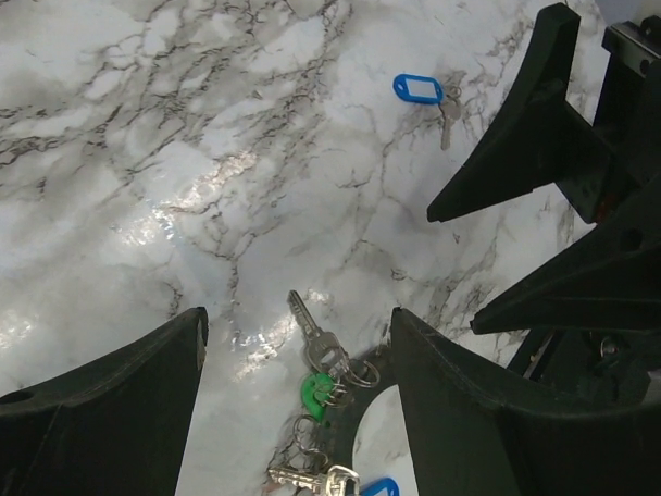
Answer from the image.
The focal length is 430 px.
(1) Coming at the blue-tagged key at column 413, row 88 from the side opposite the gripper: is that from the right or left in the image?
Solution: Right.
(2) If the gripper moved a little to the right in this view, would it get closer to the blue-tagged key at column 413, row 88?
Solution: Yes.
